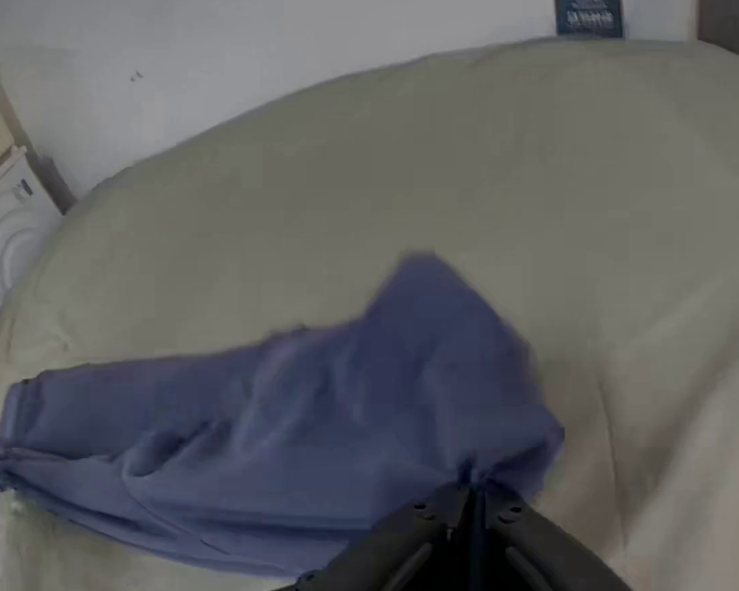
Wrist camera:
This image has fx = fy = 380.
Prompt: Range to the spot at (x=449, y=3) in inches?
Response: 29.6 inches.

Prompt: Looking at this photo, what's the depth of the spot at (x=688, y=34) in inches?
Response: 23.5 inches.

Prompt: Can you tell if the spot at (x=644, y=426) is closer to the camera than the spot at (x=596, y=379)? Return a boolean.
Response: True

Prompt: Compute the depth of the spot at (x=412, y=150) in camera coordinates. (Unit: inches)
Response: 16.2 inches.

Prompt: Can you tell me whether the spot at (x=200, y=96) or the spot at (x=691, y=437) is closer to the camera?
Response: The spot at (x=691, y=437).

